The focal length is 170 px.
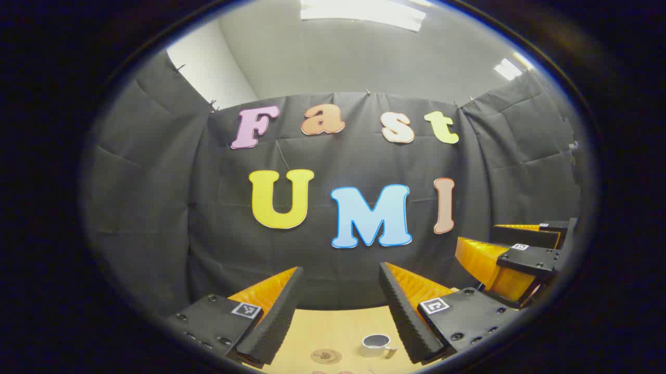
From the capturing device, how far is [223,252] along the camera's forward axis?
74.8 cm

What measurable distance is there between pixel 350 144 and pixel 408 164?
33.2 cm

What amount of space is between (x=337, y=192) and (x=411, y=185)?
1.243 feet

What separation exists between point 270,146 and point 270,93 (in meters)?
2.179

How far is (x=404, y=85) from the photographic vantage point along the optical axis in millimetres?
1847

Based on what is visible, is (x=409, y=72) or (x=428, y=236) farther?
(x=409, y=72)

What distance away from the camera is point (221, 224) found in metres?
0.771

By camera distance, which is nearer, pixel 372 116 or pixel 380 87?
pixel 372 116

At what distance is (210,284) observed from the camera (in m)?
0.713

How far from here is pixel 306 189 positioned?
785 mm

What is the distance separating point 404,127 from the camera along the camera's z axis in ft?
2.848

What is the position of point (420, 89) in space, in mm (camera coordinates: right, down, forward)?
(1329, -1737, 1826)

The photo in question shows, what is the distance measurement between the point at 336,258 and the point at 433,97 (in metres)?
2.812

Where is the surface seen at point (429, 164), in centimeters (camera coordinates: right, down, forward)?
(51.7, -15.4, 77.9)

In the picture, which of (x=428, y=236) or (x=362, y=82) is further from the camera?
(x=362, y=82)

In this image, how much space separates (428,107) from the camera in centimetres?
89.3

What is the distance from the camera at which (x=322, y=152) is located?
0.834 m

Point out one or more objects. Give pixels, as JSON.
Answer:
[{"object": "wooden desktop", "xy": [333, 327]}, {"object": "white cup", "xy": [376, 344]}, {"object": "black cloth wall", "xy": [156, 208]}, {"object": "round brown coaster", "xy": [325, 356]}]
